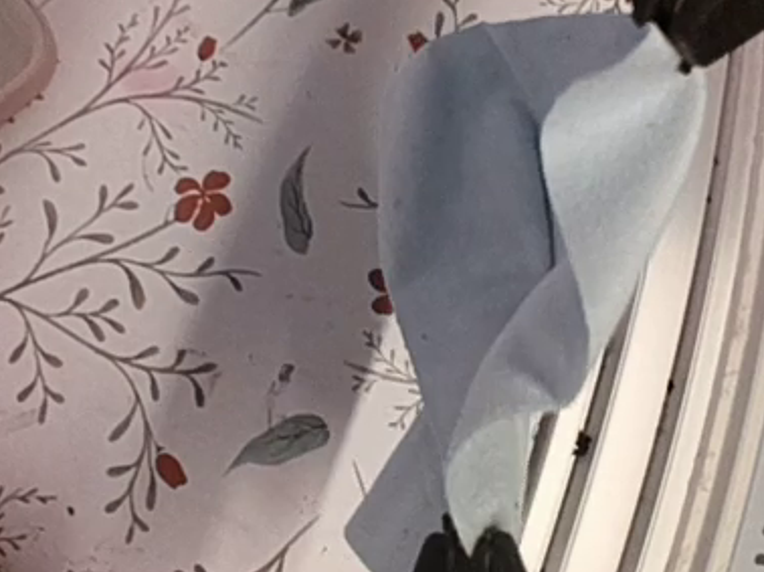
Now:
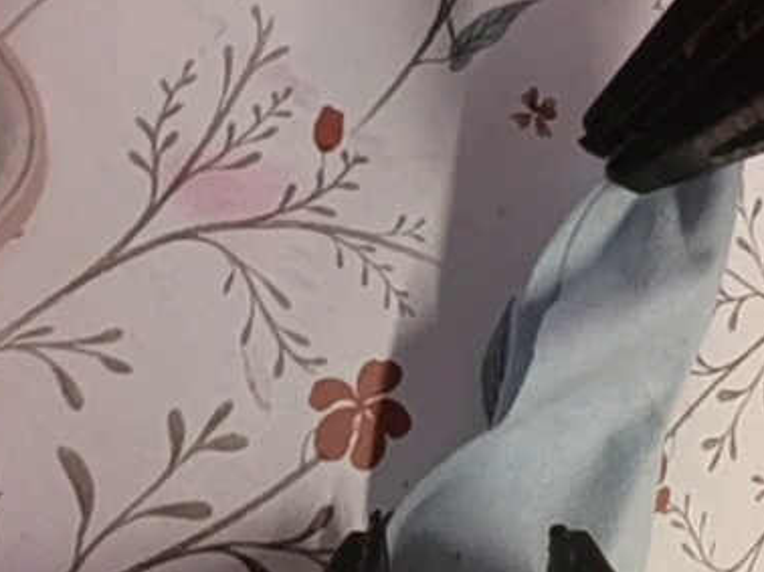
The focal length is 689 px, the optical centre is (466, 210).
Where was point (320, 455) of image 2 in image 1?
[176, 218]
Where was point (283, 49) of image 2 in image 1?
[187, 7]
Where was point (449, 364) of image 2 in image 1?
[261, 179]
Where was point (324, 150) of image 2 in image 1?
[202, 59]
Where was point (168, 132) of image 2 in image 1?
[120, 50]
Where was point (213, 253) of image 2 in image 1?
[135, 109]
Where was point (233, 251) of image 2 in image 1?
[145, 109]
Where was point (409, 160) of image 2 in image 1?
[252, 65]
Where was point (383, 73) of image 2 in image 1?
[243, 18]
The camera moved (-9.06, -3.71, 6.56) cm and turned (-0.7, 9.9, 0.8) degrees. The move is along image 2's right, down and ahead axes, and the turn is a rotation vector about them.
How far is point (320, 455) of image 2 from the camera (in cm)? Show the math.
Match in image 1: (176, 218)
Lens distortion: too large to triangulate
Estimated depth ≈ 10.3 cm
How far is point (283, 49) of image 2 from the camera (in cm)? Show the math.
Match in image 1: (187, 7)
Lens distortion: too large to triangulate
Estimated depth ≈ 11.5 cm
